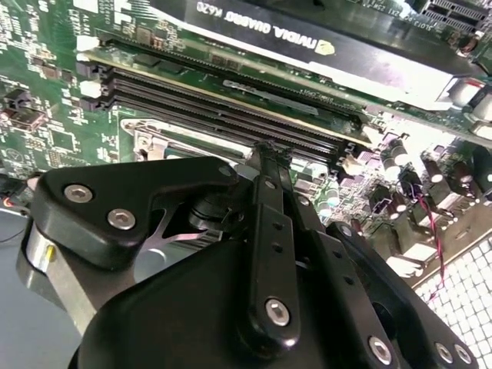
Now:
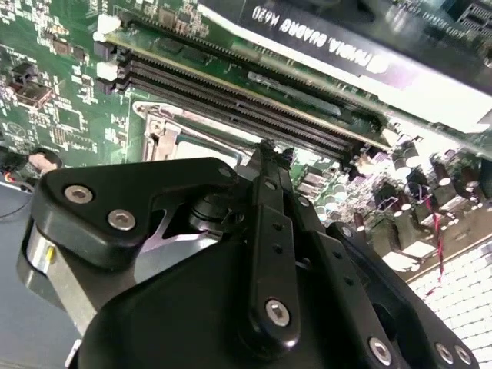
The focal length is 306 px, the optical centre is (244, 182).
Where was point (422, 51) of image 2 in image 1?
[371, 34]
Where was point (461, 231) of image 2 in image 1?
[461, 230]
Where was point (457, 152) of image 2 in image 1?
[446, 147]
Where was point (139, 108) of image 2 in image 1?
[127, 125]
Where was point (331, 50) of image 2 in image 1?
[277, 35]
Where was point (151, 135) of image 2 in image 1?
[140, 151]
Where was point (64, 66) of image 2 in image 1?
[54, 89]
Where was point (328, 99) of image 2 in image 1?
[305, 101]
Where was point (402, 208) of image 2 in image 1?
[398, 210]
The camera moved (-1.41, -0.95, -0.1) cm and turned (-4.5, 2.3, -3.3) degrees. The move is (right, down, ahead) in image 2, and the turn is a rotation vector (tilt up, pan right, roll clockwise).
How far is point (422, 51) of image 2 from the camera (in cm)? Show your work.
Match in image 1: (371, 34)
Lens distortion: small
Without the rotation = (371, 34) rotated by (4.5, -2.3, 3.3) degrees = (371, 13)
Disparity in x = 371 - 422 = -51 px
Pixels from centre = 371 - 244 = 127 px
Depth = (focal length * move right - pixels from centre * move ahead) / disparity = (306 * (-1.41) - 127 * (-0.1)) / (-51) = (-431.46 - (-12.7)) / (-51) = -418.76 / (-51) = 8.2 cm
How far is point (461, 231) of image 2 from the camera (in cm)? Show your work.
Match in image 1: (461, 230)
Lens distortion: small
Without the rotation = (461, 230) rotated by (4.5, -2.3, 3.3) degrees = (439, 216)
Disparity in x = 439 - 461 = -22 px
Pixels from centre = 439 - 244 = 195 px
Depth = (focal length * move right - pixels from centre * move ahead) / disparity = (306 * (-1.41) - 195 * (-0.1)) / (-22) = (-431.46 - (-19.5)) / (-22) = -411.96 / (-22) = 18.7 cm
